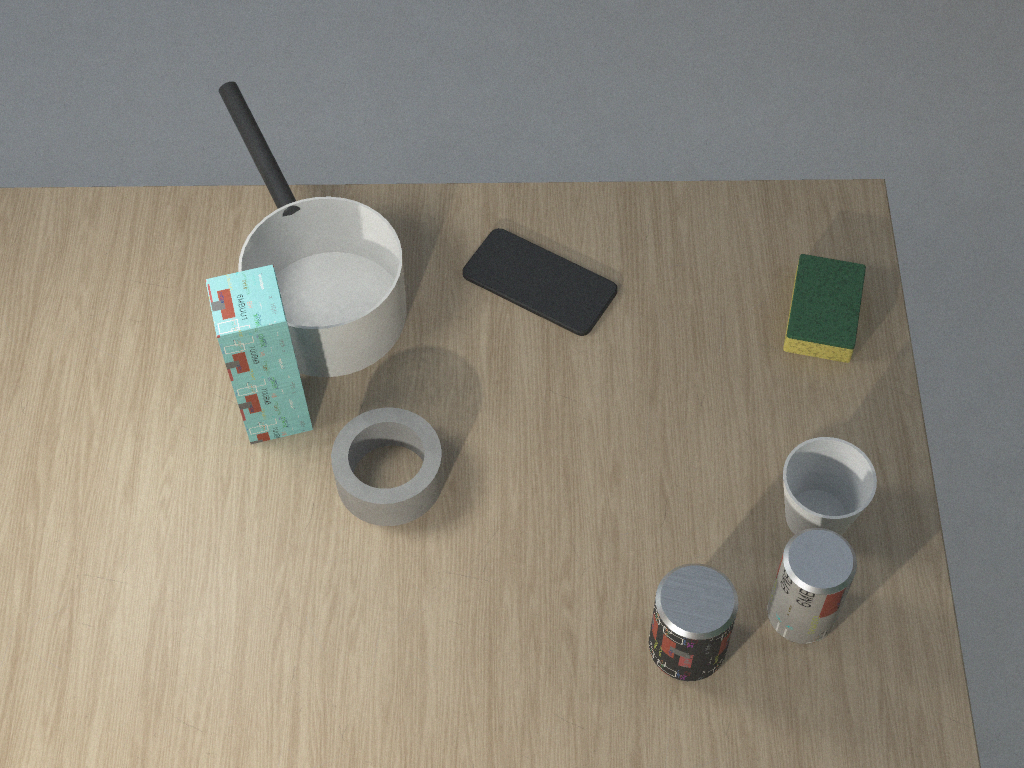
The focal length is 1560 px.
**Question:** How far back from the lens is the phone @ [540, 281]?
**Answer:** Approximately 1.71 metres

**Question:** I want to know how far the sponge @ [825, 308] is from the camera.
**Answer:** Approximately 1.65 metres

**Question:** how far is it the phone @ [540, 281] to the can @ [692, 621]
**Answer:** Approximately 0.47 metres

